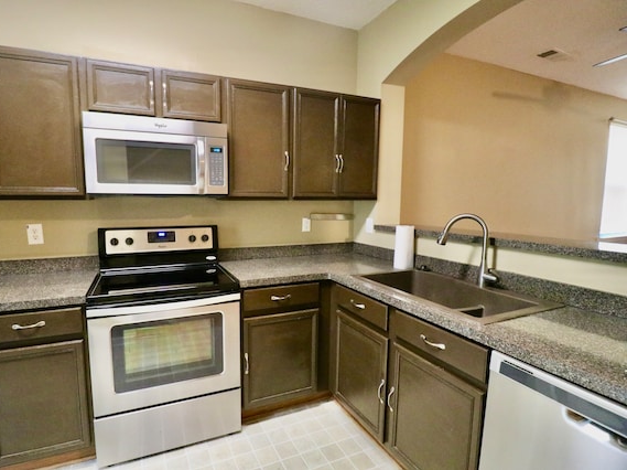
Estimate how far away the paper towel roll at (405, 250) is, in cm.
207.2
